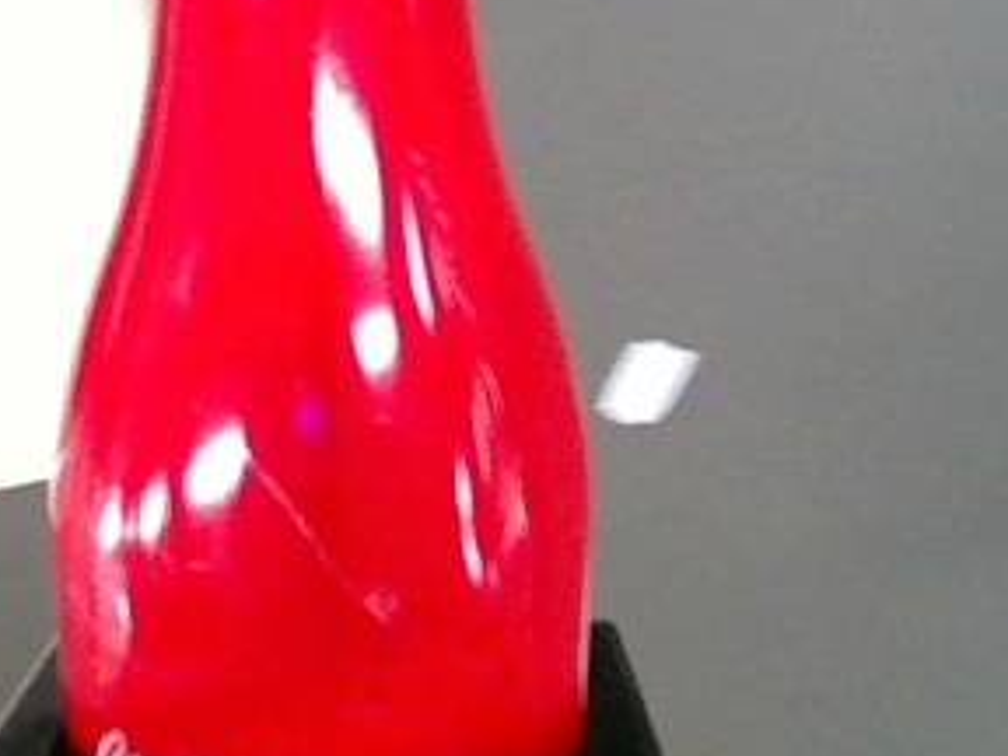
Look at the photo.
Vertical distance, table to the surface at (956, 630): 0 cm.
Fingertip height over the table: 32 cm.
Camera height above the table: 46 cm.
